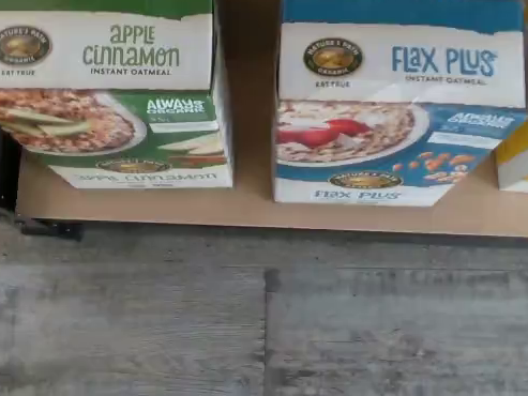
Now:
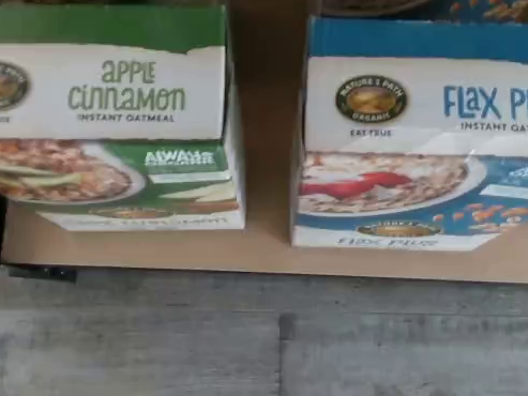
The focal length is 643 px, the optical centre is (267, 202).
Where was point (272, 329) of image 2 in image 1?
[258, 282]
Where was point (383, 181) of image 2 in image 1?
[347, 129]
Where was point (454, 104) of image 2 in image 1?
[400, 61]
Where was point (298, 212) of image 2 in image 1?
[277, 163]
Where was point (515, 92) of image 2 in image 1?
[450, 51]
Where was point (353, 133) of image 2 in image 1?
[318, 84]
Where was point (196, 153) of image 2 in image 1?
[189, 101]
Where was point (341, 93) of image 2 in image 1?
[308, 52]
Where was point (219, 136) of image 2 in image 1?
[208, 87]
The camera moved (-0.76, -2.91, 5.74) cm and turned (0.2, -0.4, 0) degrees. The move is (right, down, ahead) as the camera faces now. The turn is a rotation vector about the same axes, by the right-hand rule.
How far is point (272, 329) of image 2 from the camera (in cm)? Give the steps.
Same point in image 1: (258, 282)
Lens distortion: small
Without the rotation = (258, 282) rotated by (-0.2, 0.4, 0) degrees = (262, 284)
Disparity in y = 284 − 329 = -45 px
Pixels from centre = 284 − 202 = 82 px
Depth = (focal length × move down − pixels from centre × move ahead) ÷ disparity = (643 × (-2.91) − 82 × 5.74) ÷ (-45) = (-1871.13 − 470.68) ÷ (-45) = -2341.81 ÷ (-45) = 52.0 cm
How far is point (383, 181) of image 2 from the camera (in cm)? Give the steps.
Same point in image 1: (347, 129)
Lens distortion: small
Without the rotation = (347, 129) rotated by (-0.2, 0.4, 0) degrees = (352, 131)
Disparity in y = 131 − 181 = -50 px
Pixels from centre = 131 − 202 = -71 px
Depth = (focal length × move down − pixels from centre × move ahead) ÷ disparity = (643 × (-2.91) − (-71) × 5.74) ÷ (-50) = (-1871.13 − (-407.54)) ÷ (-50) = -1463.59 ÷ (-50) = 29.3 cm
